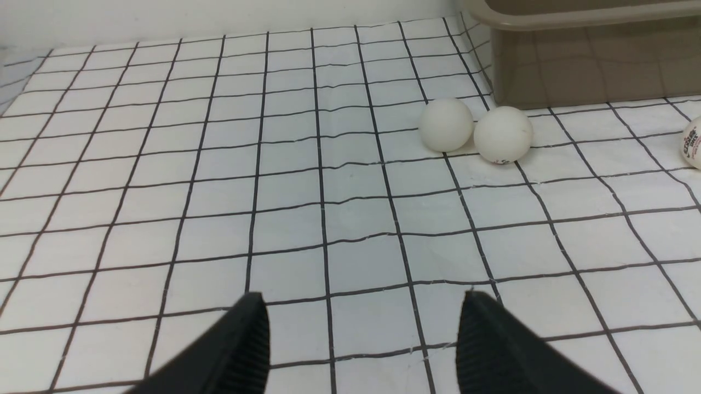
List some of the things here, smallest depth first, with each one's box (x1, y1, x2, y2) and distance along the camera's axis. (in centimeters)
white ball: [474, 106, 533, 164], 34.4 cm
brown plastic bin: [459, 0, 701, 109], 36.0 cm
white ball: [418, 99, 474, 152], 36.1 cm

